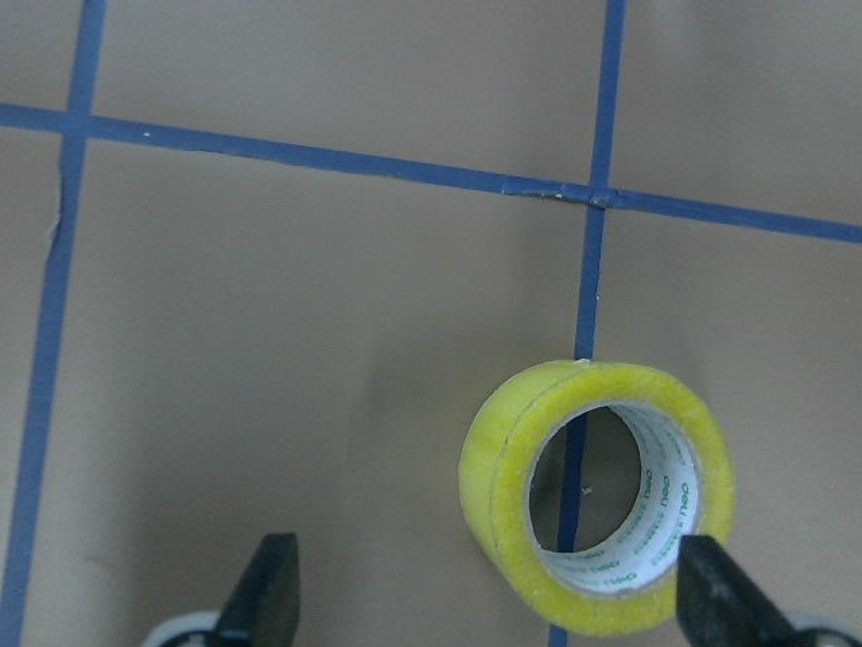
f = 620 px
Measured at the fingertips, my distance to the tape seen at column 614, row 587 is 13.6 cm.
